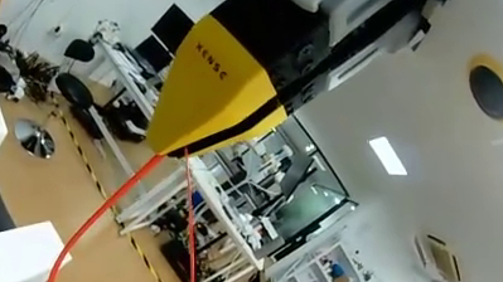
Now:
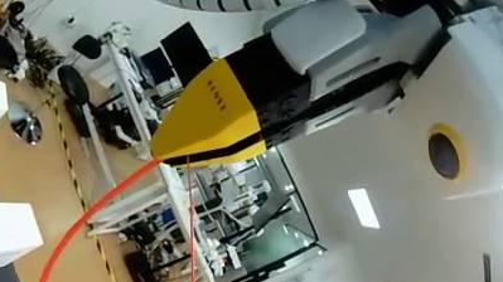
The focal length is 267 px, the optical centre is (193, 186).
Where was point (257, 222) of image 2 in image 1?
[286, 188]
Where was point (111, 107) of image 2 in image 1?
[118, 104]
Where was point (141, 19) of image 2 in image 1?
[128, 12]
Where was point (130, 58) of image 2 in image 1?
[125, 52]
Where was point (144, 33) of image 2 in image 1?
[133, 25]
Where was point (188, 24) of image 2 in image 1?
[174, 6]
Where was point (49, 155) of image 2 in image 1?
[66, 164]
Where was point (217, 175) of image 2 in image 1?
[237, 149]
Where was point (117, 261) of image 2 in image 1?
[155, 253]
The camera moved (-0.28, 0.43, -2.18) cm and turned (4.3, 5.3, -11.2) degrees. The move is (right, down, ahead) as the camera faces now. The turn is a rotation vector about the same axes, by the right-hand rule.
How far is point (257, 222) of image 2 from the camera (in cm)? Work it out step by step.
Same point in image 1: (286, 188)
Lens distortion: small
With the camera's turn undone = (286, 188) rotated by (-4.3, -5.3, 11.2) degrees = (256, 223)
Disparity in x = 256 − 257 = -1 px, too small to triangulate
Depth ≈ 200.4 cm
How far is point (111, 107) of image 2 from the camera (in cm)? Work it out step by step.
Same point in image 1: (118, 104)
Lens distortion: too large to triangulate
Depth ≈ 305.7 cm
